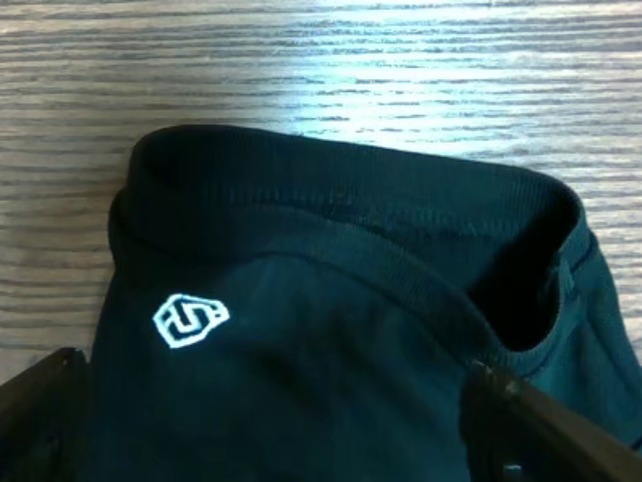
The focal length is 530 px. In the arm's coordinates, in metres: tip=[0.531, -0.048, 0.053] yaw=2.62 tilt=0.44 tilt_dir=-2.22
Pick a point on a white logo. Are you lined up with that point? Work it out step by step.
White logo: at (190, 314)
Where the gripper would land: (266, 310)
Gap right in the picture: about -0.021 m
Gap up in the picture: about -0.002 m
Picture right, in the arm's axes = (cos(yaw), sin(yaw)) = (cos(2.62), sin(2.62)) = (-0.867, 0.498)
Picture up, in the arm's axes = (-sin(yaw), cos(yaw)) = (-0.498, -0.867)
Move = gap right * picture right + gap up * picture up = -0.021 * (-0.867, 0.498) + (-0.002) * (-0.498, -0.867) = (0.019, -0.009) m
Target = tip + move = (0.531, -0.048) + (0.019, -0.009) = (0.550, -0.057) m
Distance to move = sqrt(0.019^2 + (-0.009)^2) = 0.021 m
Lined up (within 0.02 m)? 0.021 >= 0.02, so no
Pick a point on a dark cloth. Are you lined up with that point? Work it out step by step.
Dark cloth: at (395, 264)
Where the gripper would land: (266, 310)
Gap right in the picture: about 0.036 m
Gap up in the picture: about 0.012 m
Picture right, in the arm's axes = (cos(yaw), sin(yaw)) = (cos(2.62), sin(2.62)) = (-0.867, 0.498)
Picture up, in the arm's axes = (-sin(yaw), cos(yaw)) = (-0.498, -0.867)
Move = gap right * picture right + gap up * picture up = 0.036 * (-0.867, 0.498) + 0.012 * (-0.498, -0.867) = (-0.037, 0.008) m
Target = tip + move = (0.531, -0.048) + (-0.037, 0.008) = (0.494, -0.040) m
Distance to move = sqrt((-0.037)^2 + 0.008^2) = 0.038 m
Lined up (within 0.02 m)? 0.038 >= 0.02, so no
